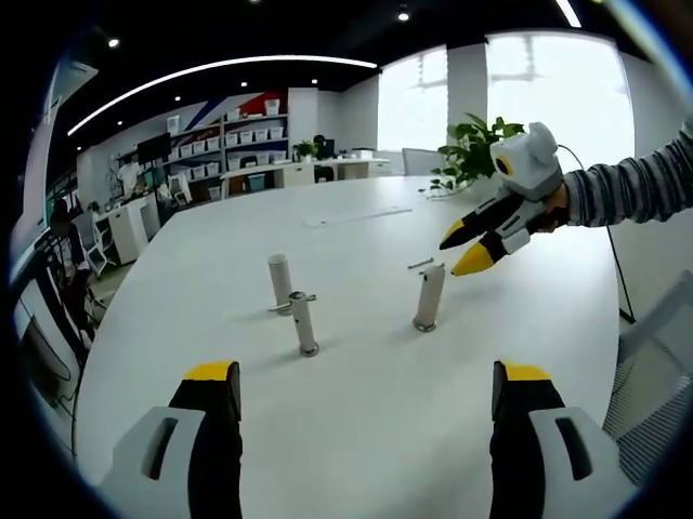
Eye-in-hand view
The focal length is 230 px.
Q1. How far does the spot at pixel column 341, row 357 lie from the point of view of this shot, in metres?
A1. ~0.19 metres

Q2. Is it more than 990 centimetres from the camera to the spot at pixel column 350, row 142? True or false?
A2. false

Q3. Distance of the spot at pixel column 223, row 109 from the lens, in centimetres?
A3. ~358 centimetres

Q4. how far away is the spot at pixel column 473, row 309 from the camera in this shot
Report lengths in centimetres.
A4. ~25 centimetres

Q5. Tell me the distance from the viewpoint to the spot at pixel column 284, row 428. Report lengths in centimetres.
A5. ~13 centimetres

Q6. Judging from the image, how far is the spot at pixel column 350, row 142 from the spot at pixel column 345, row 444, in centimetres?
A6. ~579 centimetres

